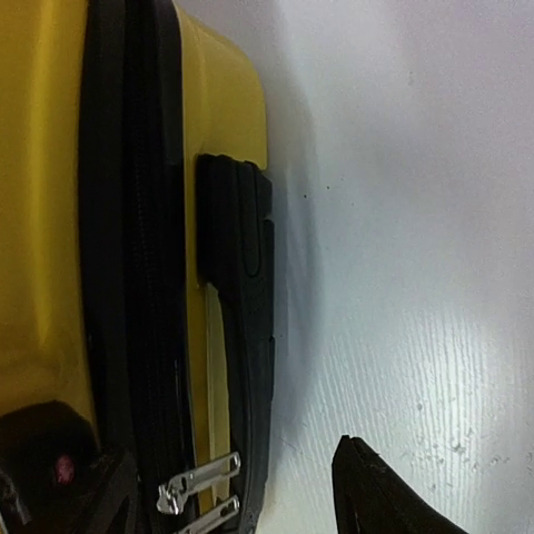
**How far does the TCP still need to travel forward to reach the level of the black carrying handle at 247,289? A rough figure will do.**
Approx. 79 mm.

**Calculate the end-effector-frame translation, excluding approach, that aligns the gripper with the black carrying handle at 247,289. A rough figure will do.**
5 mm right, then 9 mm up.

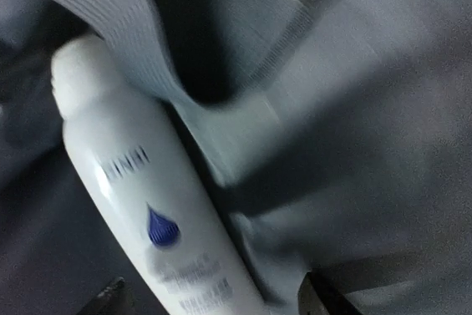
**How far does the TCP still need to travel forward to reach the level of the white bottle? A rough figure will do.**
Approx. 17 mm.

**Calculate the end-effector-frame translation, excluding approach, that aligns the gripper with the white bottle. A rough figure will do.**
22 mm left, then 26 mm up.

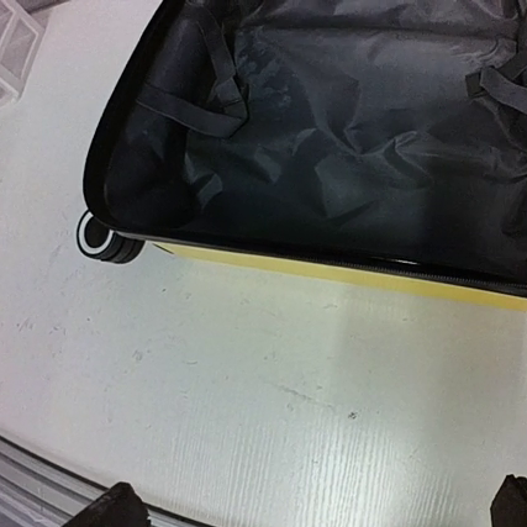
**How far does the TCP still need to travel forward to reach the level of the open luggage? A rough figure will do.**
Approx. 317 mm.

**Calculate the end-effector-frame translation, excluding approach, that aligns the gripper with the open luggage. A rough figure will do.**
41 mm right, then 59 mm up.

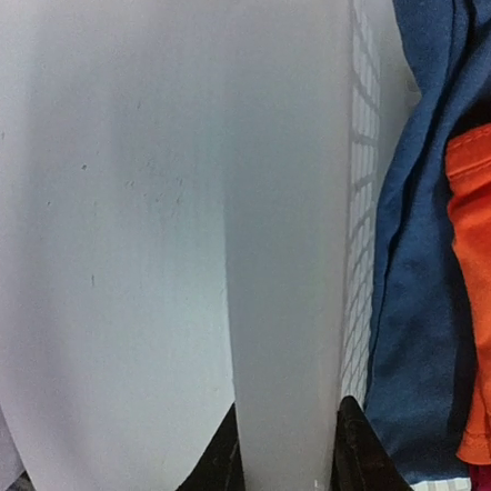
**Calculate the end-effector-frame translation, excluding approach, that aligns the gripper with the basket at 286,291. A rough figure will do.**
1 mm left, then 52 mm up.

